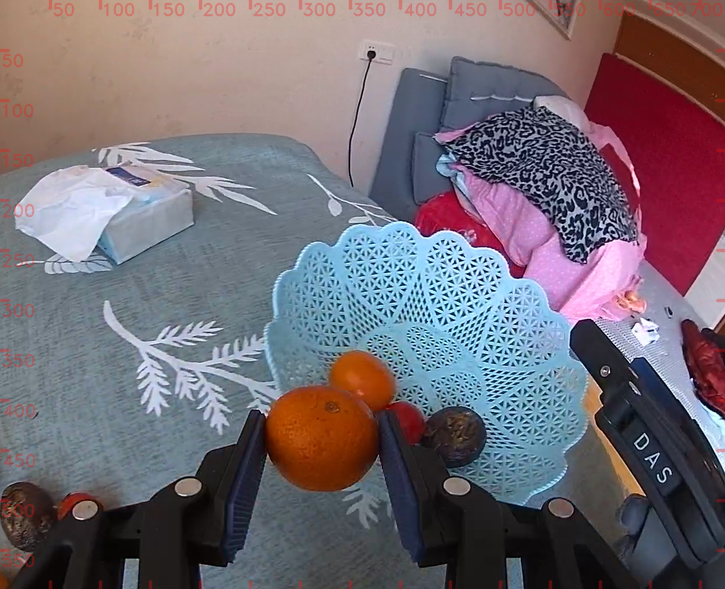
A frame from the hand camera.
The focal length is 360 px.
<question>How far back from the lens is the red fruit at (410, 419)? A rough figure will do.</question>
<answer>20 cm</answer>
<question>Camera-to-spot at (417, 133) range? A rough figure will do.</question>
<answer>147 cm</answer>
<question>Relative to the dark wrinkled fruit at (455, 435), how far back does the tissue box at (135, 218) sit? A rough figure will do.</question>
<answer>6 cm</answer>
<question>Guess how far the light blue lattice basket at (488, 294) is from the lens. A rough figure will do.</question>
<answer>29 cm</answer>
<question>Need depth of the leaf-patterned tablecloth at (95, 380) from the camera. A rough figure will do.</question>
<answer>18 cm</answer>
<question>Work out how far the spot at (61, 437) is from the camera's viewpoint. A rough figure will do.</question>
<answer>14 cm</answer>
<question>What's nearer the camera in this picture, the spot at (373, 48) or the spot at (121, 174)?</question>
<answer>The spot at (121, 174)</answer>
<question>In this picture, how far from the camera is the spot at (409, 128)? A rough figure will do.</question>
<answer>149 cm</answer>
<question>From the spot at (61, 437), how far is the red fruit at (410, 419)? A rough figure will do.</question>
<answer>21 cm</answer>
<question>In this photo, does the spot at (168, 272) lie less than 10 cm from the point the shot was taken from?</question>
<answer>No</answer>
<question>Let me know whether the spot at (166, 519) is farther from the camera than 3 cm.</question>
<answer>Yes</answer>
